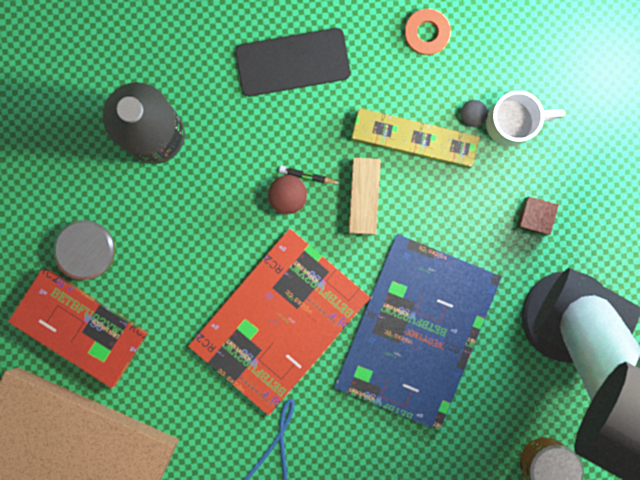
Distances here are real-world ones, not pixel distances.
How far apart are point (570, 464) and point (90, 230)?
74.6 centimetres

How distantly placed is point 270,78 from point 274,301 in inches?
12.69

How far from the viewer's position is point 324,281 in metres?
2.091

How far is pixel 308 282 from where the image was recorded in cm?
209.0

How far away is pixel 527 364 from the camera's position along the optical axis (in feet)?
6.913

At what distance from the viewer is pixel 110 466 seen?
199.8 centimetres

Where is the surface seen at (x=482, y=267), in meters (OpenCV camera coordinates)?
(0.236, 0.040, 2.110)

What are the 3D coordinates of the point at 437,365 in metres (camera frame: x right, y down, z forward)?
(0.169, 0.181, 2.095)

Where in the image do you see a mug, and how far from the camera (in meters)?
(517,118), 2.113 meters

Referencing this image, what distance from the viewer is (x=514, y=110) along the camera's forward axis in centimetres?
211.3

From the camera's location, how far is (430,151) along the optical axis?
2.074 m

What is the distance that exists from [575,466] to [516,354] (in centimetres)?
19.5

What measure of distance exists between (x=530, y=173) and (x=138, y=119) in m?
0.614

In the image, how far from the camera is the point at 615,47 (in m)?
2.121

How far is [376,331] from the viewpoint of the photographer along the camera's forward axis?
6.873 feet

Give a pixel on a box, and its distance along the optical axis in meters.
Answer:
[415, 138], 2.074 meters
